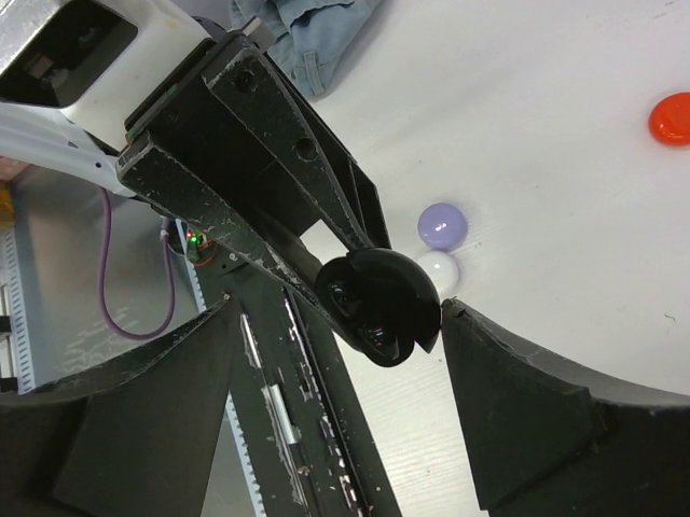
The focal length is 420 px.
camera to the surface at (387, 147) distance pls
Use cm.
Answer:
Depth: 49.9 cm.
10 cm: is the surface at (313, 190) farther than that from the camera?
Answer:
yes
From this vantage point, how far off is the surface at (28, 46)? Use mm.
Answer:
Approximately 115 mm.
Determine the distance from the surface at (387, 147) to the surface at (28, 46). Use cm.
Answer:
I get 41.5 cm.
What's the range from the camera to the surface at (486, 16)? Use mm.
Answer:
479 mm from the camera.
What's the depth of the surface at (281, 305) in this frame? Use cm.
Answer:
It's about 51.8 cm away.
